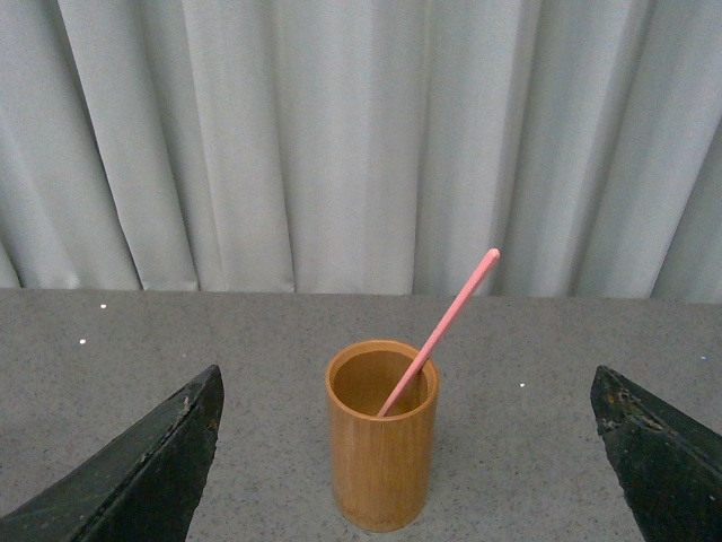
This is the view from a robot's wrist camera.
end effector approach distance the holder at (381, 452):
12.7 centimeters
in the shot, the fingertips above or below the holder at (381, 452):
above
